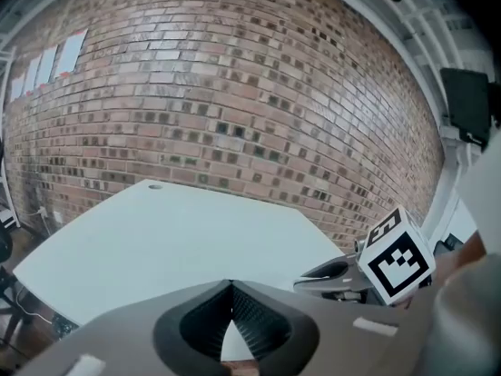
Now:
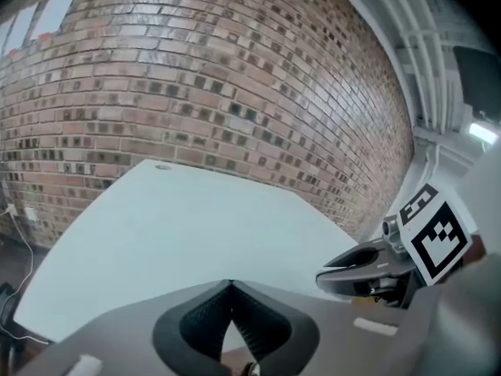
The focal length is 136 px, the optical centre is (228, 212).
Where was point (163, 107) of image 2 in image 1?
[158, 133]
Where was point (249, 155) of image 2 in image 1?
[242, 172]
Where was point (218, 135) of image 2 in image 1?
[208, 155]
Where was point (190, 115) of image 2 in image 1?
[180, 139]
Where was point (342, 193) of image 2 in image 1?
[362, 210]
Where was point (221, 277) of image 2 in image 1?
[124, 282]
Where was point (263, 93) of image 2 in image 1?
[250, 107]
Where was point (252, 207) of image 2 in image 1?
[218, 226]
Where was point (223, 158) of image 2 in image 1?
[215, 176]
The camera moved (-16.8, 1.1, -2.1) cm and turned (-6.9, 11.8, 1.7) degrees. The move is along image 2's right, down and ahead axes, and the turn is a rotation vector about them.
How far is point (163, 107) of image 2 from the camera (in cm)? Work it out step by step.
Same point in image 1: (158, 133)
Lens distortion: too large to triangulate
Estimated depth ~ 41.7 cm
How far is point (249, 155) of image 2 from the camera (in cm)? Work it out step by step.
Same point in image 1: (242, 172)
Lens distortion: small
With the camera's turn undone = (242, 172) rotated by (6.9, -11.8, -1.7) degrees = (212, 153)
Shift in x = 212 - 249 = -37 px
Pixels from centre = 212 - 228 = -16 px
Depth = (focal length * move right - pixels from centre * move ahead) / shift = (136 * (-16.8) - (-16) * (-2.1)) / (-37) = (-2284.8 - 33.6) / (-37) = -2318.4 / (-37) = 62.7 cm
